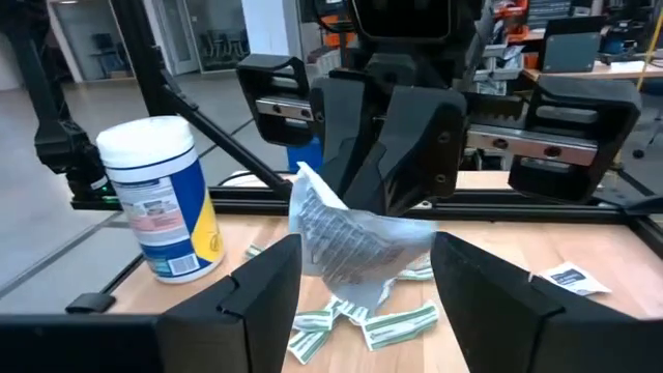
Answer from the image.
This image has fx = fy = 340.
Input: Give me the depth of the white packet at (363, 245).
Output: 0.113 metres.
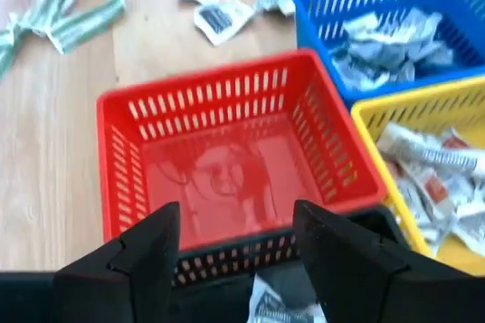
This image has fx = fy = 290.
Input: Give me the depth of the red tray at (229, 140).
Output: 0.236 metres.
